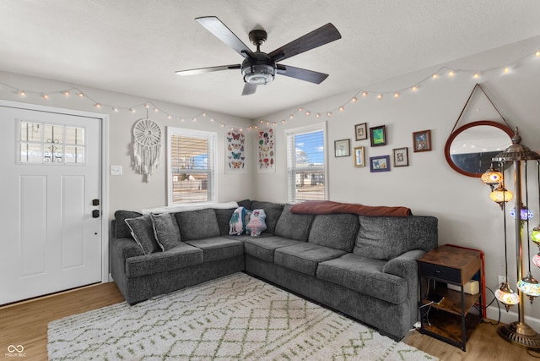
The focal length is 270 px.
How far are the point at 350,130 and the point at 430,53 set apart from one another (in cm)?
127

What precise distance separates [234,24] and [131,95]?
2314 millimetres

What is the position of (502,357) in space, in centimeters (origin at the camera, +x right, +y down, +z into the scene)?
(171, 130, 200)

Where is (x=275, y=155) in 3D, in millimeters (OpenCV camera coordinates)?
(96, -427, 4727)

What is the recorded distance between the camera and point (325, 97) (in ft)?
12.9

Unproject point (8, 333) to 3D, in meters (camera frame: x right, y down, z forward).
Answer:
(-2.28, 1.33, 2.36)

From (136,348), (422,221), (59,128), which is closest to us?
(136,348)

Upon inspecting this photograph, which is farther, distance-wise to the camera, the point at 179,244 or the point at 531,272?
the point at 179,244

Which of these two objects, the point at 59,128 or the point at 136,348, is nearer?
the point at 136,348

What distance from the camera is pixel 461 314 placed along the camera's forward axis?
2.12 meters

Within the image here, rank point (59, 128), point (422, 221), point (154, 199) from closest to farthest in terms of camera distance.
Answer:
point (422, 221) < point (59, 128) < point (154, 199)

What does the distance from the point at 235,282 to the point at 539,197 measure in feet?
10.3

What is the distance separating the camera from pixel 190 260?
315 cm

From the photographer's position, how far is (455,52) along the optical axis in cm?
258

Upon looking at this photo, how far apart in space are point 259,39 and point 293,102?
6.63 feet

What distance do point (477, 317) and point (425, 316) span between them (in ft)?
1.89

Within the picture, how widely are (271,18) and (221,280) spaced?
9.70ft

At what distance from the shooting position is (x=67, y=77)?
3.10 meters

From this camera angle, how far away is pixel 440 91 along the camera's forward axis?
2820 millimetres

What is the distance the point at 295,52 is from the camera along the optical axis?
6.54 ft

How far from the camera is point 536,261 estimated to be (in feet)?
6.66

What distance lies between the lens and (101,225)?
11.5 ft

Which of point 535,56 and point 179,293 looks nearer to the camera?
point 535,56
